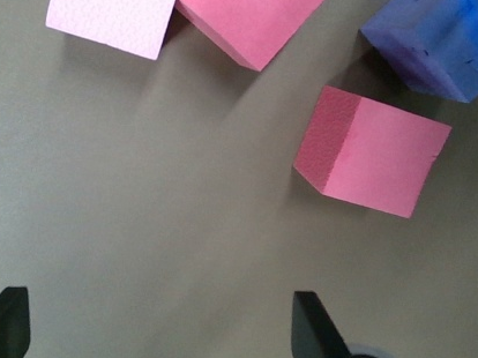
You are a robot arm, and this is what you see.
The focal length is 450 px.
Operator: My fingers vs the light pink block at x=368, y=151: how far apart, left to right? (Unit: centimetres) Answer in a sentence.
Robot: The lateral shift required before the jaws line up with the light pink block at x=368, y=151 is 11.4 cm right.
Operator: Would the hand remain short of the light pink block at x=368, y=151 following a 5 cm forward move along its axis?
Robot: yep
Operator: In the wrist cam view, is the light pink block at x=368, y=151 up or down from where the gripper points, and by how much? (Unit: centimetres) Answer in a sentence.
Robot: In the wrist camera image, the vertical offset of the light pink block at x=368, y=151 from the gripper's pointing line is 5.0 cm up.
